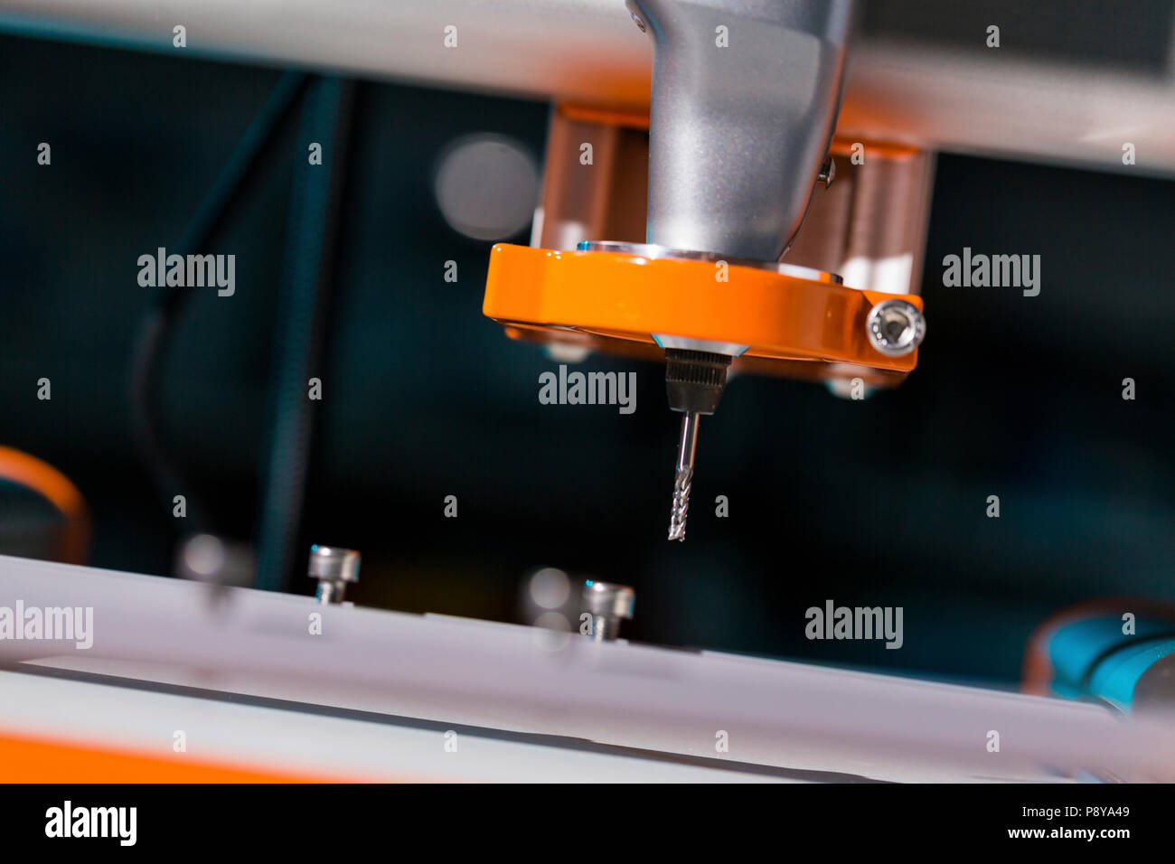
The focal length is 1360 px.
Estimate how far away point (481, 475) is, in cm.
36.2
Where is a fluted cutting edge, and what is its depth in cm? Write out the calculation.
Location: (681, 503)
Edge pixels: (674, 539), (686, 468)
Size in pixels = √((686 − 674)² + (539 − 468)²) = 72 px
True size ≈ 1.2 cm
Distance = focal length × true size / size in pixels = 1360 × 1.2 / 72 = 22.7 cm
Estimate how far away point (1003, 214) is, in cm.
34.7
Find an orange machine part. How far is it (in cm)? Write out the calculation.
Location: (682, 307)
Edge pixels: (485, 282), (916, 352)
Size in pixels = √((916 − 485)² + (352 − 282)²) = 437 px
True size ≈ 6.6 cm
Distance = focal length × true size / size in pixels = 1360 × 6.6 / 437 = 20.5 cm
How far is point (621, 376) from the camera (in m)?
0.356
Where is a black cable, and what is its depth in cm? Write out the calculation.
Location: (301, 324)
Edge pixels: (269, 589), (333, 78)
Size in pixels = √((333 − 269)² + (589 − 78)²) = 515 px
True size ≈ 13.4 cm
Distance = focal length × true size / size in pixels = 1360 × 13.4 / 515 = 35.4 cm
